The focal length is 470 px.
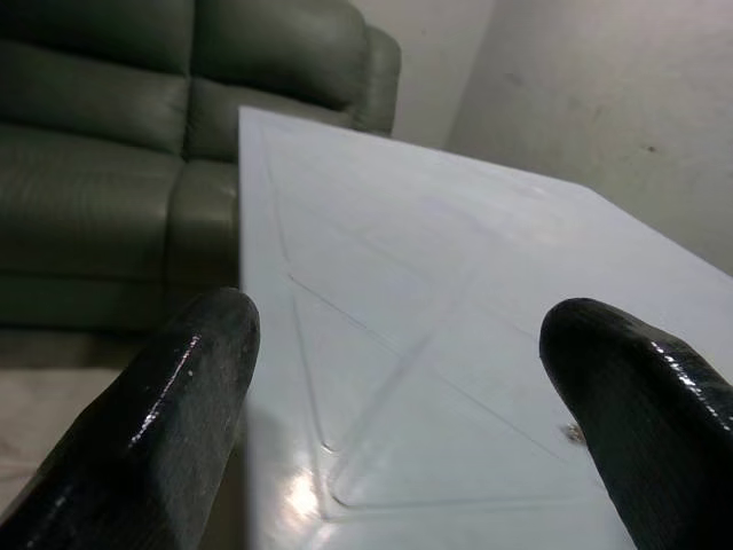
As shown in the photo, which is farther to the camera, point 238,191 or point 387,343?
point 238,191

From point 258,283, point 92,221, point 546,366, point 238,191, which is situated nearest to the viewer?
point 546,366

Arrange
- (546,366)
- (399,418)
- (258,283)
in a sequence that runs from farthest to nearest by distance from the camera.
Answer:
(258,283), (399,418), (546,366)

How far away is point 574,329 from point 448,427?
0.536 ft

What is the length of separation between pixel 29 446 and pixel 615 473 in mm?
1093

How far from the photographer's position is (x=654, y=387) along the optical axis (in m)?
0.070

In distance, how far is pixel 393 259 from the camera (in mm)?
409

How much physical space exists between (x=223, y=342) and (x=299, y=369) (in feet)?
0.561

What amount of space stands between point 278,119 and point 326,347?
0.576 meters

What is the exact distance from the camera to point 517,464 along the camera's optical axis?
0.231 meters

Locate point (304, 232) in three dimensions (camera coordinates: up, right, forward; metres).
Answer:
(0.036, -0.058, 0.404)

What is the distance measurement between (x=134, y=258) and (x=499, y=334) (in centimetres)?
86.9

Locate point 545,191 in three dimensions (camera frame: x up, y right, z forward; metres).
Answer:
(0.150, 0.322, 0.858)

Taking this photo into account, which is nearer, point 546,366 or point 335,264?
point 546,366

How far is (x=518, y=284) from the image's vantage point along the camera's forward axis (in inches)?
17.37

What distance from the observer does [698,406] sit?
2.50 inches

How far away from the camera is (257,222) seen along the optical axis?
0.393 m

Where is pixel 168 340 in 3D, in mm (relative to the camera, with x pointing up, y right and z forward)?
(-11, -32, 73)

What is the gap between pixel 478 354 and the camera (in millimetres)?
310

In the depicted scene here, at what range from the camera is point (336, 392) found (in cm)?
23.9

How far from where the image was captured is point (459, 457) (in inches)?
8.81

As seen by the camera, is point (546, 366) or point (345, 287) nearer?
point (546, 366)

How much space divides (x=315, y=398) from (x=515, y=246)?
37.9 cm
